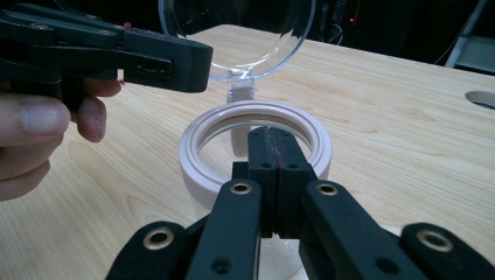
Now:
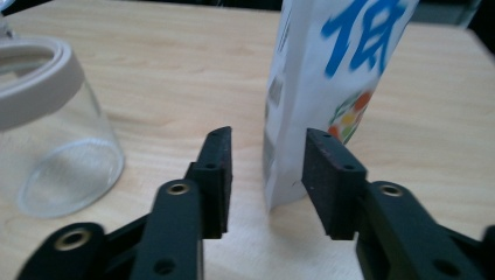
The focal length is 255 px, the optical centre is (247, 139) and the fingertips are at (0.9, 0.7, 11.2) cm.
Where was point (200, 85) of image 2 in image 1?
[377, 150]
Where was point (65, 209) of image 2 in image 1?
out of view
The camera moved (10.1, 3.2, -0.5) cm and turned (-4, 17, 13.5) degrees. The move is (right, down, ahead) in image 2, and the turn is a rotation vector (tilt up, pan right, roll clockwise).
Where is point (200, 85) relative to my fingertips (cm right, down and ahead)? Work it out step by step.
Match in image 1: (377, 150)
Lens distortion: small
Without the rotation = (377, 150) rotated by (4, -17, -13.5) degrees = (290, 113)
Disparity in x = 290 − 200 = 90 px
Pixels from centre = 290 − 247 = 43 px
Depth = (focal length × move right − pixels from centre × move ahead) / disparity = (255 × 10.1 − 43 × (-0.5)) / 90 = (2575.5 − (-21.5)) / 90 = 2597 / 90 = 28.9 cm
Right of the camera = (x − centre x) × depth / focal length = (200 − 247) × 28.9 / 255 = -5.3 cm
Down from the camera = (y − centre y) × depth / focal length = (85 − 139) × 28.9 / 255 = -6.1 cm
From the fingertips = (right, down, depth) − fingertips = (-5.3, -6.1, 28.9) − (0.9, 0.7, 11.2) = (-6.2, -6.8, 17.7) cm
Is that point where the fingertips would close? no
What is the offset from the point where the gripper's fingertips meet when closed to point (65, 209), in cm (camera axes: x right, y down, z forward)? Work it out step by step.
Match in image 1: out of view, so can't triangulate
Depth by eye ≈ 16.7 cm
Right of the camera = (x − centre x) × depth / focal length = (65 − 247) × 16.7 / 255 = -11.9 cm
Down from the camera = (y − centre y) × depth / focal length = (209 − 139) × 16.7 / 255 = 4.6 cm
From the fingertips = (right, down, depth) − fingertips = (-11.9, 4.6, 16.7) − (0.9, 0.7, 11.2) = (-12.8, 3.9, 5.5) cm
Is that point where the fingertips would close? no
